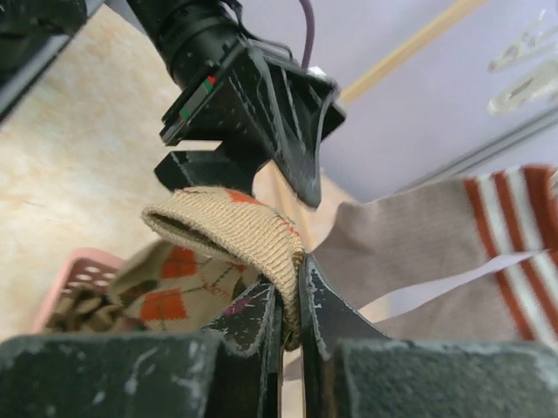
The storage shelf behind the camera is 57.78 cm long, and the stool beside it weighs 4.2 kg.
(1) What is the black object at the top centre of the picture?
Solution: A robotic gripper
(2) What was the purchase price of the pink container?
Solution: The price of the pink container cannot be determined from the photo.
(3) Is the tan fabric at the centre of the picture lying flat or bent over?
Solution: The tan fabric is bent over.
(4) What's the difference between how far the spot at pixel (180,131) is and how far the argyle sock at (227,228) is from the camera?
Solution: 106 mm.
(5) Could you estimate how much farther the spot at pixel (314,62) is from the camera than the spot at pixel (439,231)?
Solution: 410 mm.
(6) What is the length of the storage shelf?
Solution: 57.78 cm
